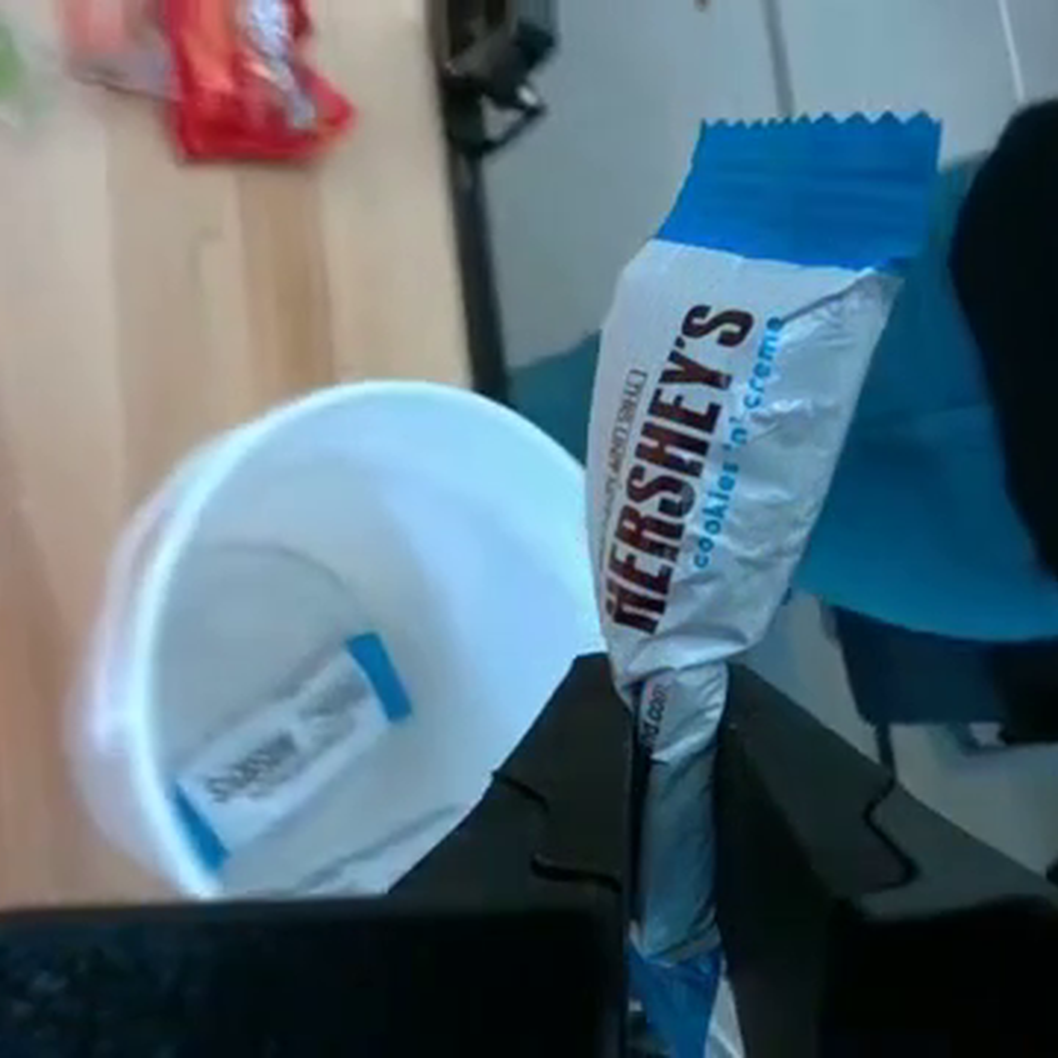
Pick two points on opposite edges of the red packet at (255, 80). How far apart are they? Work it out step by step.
Actual size: about 5.5 cm
Opposite edges: (177, 80), (324, 80)
Size in pixels = 324 - 177 = 147 px
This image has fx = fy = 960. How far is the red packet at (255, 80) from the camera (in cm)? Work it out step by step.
Distance = focal length * actual size / size in pixels = 960 * 5.5 / 147 = 35.9 cm
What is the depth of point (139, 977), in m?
0.035
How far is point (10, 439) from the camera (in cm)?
27.5
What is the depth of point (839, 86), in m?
2.630
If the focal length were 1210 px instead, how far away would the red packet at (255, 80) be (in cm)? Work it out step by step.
Distance = focal length * actual size / size in pixels = 1210 * 5.5 / 147 = 45.3 cm
